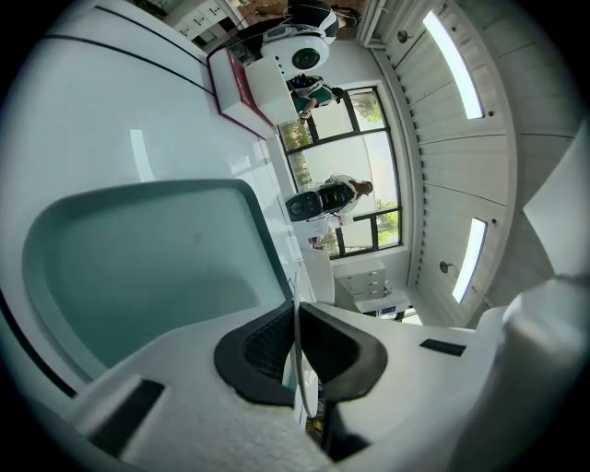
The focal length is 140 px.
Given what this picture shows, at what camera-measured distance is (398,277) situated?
3.078m

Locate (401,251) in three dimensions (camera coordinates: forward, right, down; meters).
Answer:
(2.798, 2.509, 0.398)

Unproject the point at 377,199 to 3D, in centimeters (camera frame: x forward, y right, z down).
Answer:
(274.4, 181.1, -76.5)

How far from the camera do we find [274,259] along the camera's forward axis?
0.800ft

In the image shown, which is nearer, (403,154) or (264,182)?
(264,182)

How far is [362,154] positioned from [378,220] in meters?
1.503

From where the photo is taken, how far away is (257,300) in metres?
0.179

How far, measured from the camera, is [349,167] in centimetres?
258.0

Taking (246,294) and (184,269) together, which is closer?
(184,269)

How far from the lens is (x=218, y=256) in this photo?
13.5 centimetres

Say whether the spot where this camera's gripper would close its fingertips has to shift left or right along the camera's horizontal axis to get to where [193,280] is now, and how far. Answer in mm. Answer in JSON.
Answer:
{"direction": "left", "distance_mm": 94}

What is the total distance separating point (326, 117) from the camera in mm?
2246

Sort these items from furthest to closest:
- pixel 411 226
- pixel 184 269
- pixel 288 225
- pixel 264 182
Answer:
pixel 411 226, pixel 288 225, pixel 264 182, pixel 184 269

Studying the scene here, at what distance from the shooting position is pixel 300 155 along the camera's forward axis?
2.629 m

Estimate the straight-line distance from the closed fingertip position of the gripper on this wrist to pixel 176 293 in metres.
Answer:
0.102

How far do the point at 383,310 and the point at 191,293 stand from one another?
4973 mm

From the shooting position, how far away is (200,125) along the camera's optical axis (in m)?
0.133

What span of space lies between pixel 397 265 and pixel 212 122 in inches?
157.24

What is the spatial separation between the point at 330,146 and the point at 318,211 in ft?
5.957

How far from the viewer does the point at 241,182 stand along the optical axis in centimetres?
19.0

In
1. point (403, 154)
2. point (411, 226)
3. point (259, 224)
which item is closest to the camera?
point (259, 224)

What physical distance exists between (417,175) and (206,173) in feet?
10.724

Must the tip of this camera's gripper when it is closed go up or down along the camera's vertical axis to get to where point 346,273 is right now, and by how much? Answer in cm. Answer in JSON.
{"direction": "down", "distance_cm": 79.2}

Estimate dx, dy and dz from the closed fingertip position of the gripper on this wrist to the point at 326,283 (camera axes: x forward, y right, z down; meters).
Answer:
(0.693, 0.185, 0.244)

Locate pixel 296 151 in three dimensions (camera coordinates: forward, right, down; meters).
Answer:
(2.581, 0.030, -1.684)

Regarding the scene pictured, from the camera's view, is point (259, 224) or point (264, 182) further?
point (264, 182)

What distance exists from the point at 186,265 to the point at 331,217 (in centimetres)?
250.0
